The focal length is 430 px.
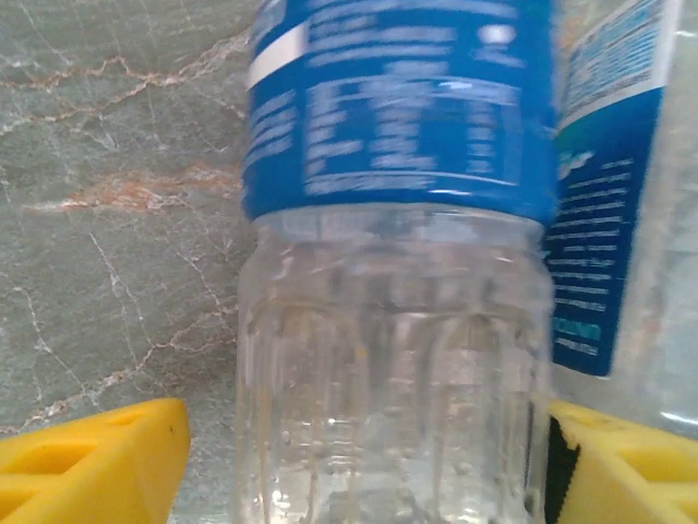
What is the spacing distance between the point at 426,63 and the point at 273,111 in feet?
0.093

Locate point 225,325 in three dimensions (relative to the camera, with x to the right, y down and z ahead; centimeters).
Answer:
(-3.3, 1.7, 11.9)

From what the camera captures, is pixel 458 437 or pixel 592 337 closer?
pixel 458 437

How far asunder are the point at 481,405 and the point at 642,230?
0.168 feet

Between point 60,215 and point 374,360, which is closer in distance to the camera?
point 374,360

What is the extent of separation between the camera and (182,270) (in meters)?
0.118

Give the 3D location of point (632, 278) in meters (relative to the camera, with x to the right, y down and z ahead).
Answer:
(0.059, 0.003, 0.086)

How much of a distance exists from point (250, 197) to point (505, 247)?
48mm

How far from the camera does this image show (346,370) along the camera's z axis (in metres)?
0.069

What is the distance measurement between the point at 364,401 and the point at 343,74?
0.174ft

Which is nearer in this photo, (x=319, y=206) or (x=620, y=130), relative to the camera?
(x=319, y=206)

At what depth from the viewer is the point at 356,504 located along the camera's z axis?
0.069 meters

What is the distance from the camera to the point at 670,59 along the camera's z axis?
8.8cm

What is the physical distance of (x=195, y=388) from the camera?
0.118m

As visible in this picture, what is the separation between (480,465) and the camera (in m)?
0.070

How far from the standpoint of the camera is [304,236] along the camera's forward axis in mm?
74

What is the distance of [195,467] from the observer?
0.117 metres

